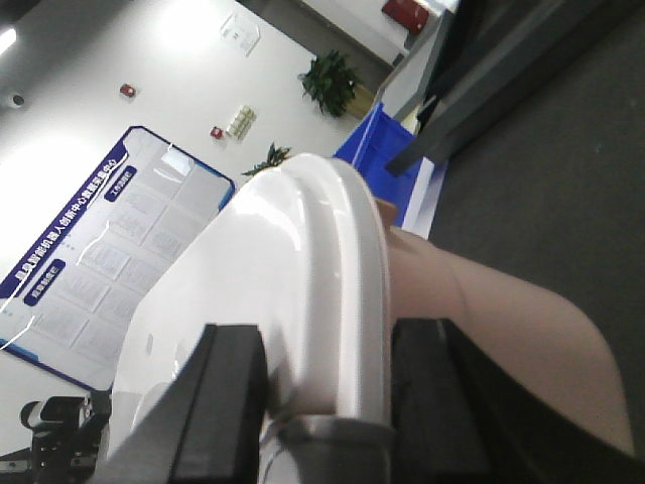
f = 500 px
How far back from the lens is the point at 524,59?
(A) 52.8 inches (B) 29.9 inches
Answer: B
camera-to-point at 232,231 minus camera-to-point at 313,465?
(A) 13.0 inches (B) 5.6 inches (C) 3.7 inches (D) 8.6 inches
Answer: C
I'd like the distance from the camera to the point at 459,196.
(A) 32.6 inches (B) 21.0 inches
Answer: A
Between the point at 524,59 and the point at 519,94, what's the distance?
(A) 0.5 inches (B) 1.1 inches (C) 2.2 inches (D) 0.3 inches
Answer: C
What distance is the point at 306,447 from the camera at?
(A) 34.5 inches (B) 3.9 inches (C) 8.0 inches (D) 16.6 inches
Answer: B
how far away is the point at 459,196 from the point at 313,465
(A) 43.2 inches (B) 87.0 inches (C) 30.4 inches (D) 61.3 inches
Answer: C
